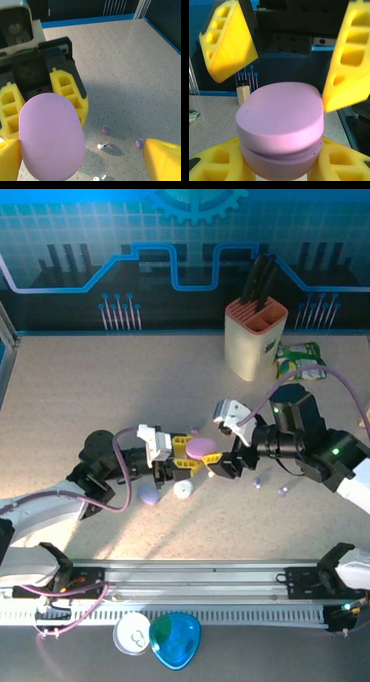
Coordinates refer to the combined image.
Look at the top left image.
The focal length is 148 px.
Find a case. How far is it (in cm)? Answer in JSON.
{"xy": [52, 136], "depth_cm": 9.4}
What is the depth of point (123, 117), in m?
0.411
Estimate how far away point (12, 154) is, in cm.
8.1
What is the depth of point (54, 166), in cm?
8.7
